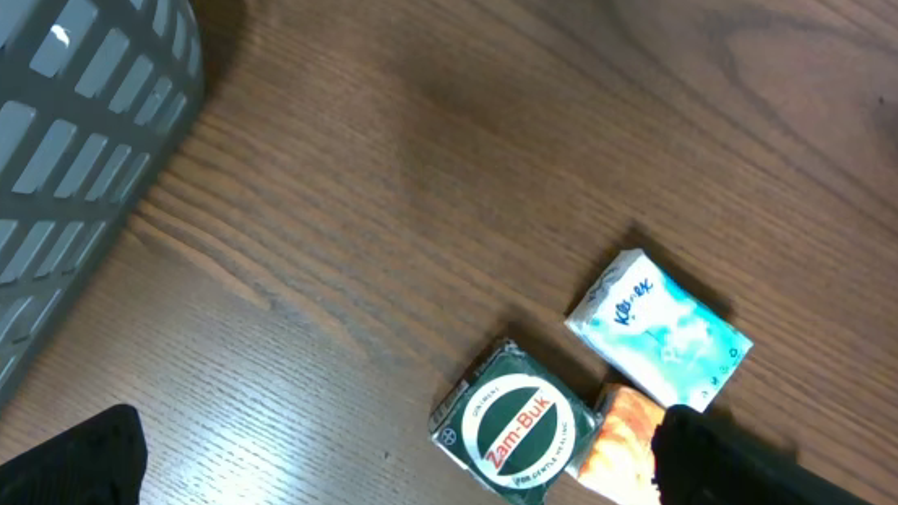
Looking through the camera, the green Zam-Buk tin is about 10.3in away.
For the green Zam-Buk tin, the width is 2.6in.
